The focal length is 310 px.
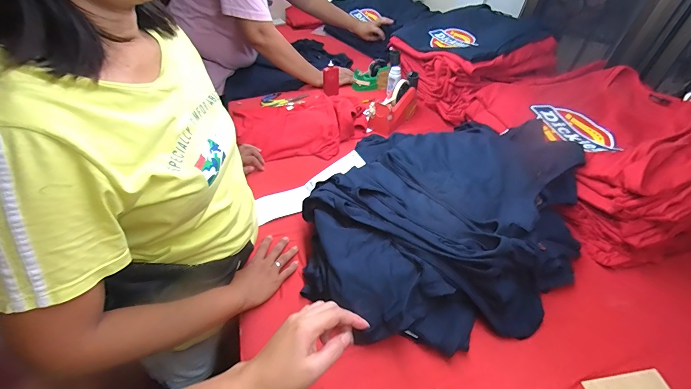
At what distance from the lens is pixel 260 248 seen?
0.618 m

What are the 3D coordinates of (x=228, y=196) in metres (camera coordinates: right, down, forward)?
(-0.193, 0.004, 0.521)

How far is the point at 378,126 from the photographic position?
966mm

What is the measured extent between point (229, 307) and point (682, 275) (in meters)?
0.850

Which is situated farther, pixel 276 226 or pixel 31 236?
pixel 276 226

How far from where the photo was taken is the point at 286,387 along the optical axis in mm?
312

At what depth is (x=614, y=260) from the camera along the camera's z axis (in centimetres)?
61.8

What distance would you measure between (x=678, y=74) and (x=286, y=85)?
154.0 centimetres

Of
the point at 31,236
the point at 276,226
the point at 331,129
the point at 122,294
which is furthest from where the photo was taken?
the point at 331,129

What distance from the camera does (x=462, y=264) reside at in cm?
48.3

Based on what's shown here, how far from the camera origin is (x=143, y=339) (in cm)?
38.9

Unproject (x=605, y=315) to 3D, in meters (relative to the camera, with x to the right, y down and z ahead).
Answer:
(0.457, 0.213, 0.553)

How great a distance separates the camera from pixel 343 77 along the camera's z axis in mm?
1190

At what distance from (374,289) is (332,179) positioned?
0.870 ft

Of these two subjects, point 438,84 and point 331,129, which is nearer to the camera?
point 331,129

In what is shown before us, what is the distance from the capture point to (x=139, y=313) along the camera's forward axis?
0.404 metres

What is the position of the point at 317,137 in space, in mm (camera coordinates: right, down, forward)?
(-81, -164, 901)

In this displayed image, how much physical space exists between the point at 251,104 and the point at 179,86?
67.3 centimetres

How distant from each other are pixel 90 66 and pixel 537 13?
1583 mm

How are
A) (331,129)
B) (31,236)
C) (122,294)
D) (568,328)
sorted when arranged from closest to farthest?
(31,236)
(122,294)
(568,328)
(331,129)

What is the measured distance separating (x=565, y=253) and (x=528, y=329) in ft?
0.516

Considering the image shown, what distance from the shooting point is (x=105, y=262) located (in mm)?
349

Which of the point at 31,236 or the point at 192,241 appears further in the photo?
the point at 192,241
